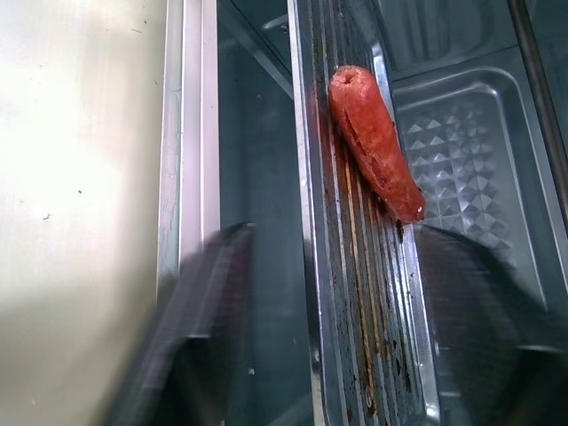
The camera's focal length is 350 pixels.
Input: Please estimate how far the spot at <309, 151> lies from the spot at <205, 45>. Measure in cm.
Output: 6.1
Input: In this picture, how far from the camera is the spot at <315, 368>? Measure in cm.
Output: 8.1
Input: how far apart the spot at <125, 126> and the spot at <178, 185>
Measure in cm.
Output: 6.4
